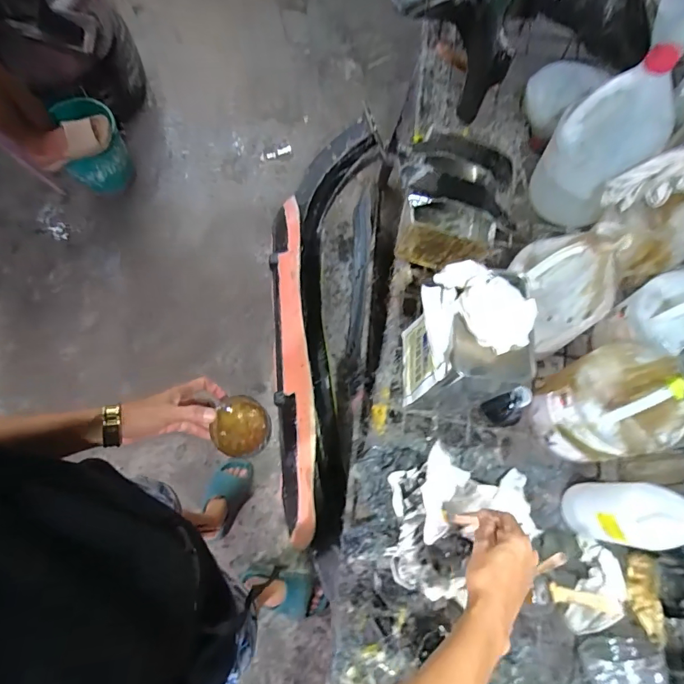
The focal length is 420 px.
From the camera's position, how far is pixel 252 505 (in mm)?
1413

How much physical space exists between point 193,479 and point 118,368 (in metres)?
0.58

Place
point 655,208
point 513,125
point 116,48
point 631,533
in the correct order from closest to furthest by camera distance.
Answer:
point 631,533
point 655,208
point 513,125
point 116,48

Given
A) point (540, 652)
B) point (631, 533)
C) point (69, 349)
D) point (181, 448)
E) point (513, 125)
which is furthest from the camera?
point (69, 349)

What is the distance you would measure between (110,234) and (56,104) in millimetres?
507

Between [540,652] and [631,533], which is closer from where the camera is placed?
[631,533]

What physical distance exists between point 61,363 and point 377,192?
1.47 meters

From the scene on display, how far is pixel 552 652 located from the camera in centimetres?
64.5

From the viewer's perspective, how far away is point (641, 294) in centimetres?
69.5

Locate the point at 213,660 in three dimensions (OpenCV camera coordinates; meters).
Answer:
(-0.162, 0.402, 0.517)

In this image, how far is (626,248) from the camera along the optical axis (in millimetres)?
773

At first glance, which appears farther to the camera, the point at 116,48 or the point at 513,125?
the point at 116,48

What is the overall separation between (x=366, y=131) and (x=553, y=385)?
1.33m

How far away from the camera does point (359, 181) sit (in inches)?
75.75

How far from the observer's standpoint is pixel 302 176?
5.939 ft

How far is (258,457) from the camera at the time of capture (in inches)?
59.25

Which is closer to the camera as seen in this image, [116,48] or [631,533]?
[631,533]

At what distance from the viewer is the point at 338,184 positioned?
172.0cm

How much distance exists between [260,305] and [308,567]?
997 millimetres

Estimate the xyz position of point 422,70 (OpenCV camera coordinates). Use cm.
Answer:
(18.9, -64.3, 103.9)

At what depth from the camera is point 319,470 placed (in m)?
1.36

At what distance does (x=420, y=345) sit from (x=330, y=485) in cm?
79.7

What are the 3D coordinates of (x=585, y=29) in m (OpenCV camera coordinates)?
(0.454, -0.583, 0.830)
